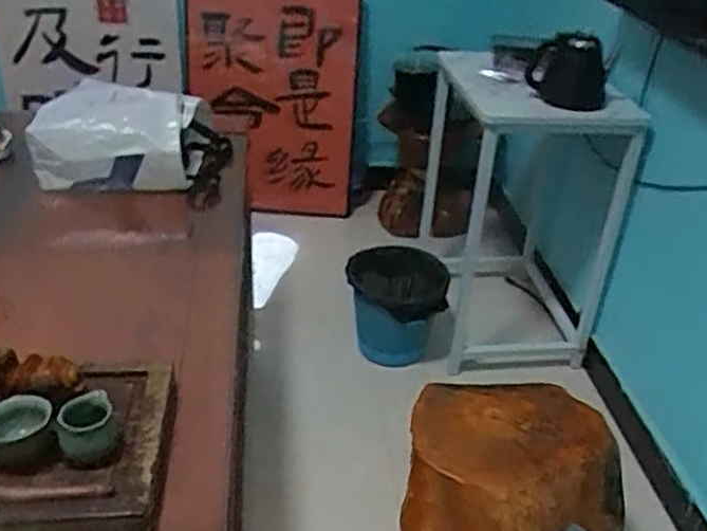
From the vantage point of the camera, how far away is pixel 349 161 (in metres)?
2.35

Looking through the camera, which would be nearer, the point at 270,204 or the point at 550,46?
the point at 550,46

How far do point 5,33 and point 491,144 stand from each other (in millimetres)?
1437

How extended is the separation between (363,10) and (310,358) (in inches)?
38.81

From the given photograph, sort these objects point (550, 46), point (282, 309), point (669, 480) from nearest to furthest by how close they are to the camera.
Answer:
point (550, 46), point (669, 480), point (282, 309)

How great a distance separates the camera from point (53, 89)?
2209mm

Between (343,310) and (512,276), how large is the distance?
507 millimetres

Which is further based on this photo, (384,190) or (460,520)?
(384,190)

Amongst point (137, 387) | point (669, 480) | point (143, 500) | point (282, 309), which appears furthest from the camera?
point (282, 309)

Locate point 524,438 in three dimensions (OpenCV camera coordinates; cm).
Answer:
(30.3, 30.6, 128.7)

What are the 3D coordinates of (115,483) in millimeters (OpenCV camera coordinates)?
(-291, 268, 908)

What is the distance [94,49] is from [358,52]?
77.0cm

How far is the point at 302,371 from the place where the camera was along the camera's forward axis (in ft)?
6.49

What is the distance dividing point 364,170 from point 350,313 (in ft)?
1.98

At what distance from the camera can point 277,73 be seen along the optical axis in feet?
7.42

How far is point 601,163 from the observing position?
1.63m

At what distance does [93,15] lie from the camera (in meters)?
2.11

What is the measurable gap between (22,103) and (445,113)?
128.6 cm

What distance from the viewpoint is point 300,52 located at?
2200 millimetres

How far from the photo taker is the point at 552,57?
135.9 centimetres

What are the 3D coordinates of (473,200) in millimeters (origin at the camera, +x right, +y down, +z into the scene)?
(343, -185, 2073)

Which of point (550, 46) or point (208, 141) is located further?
point (208, 141)

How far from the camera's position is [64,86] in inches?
86.26
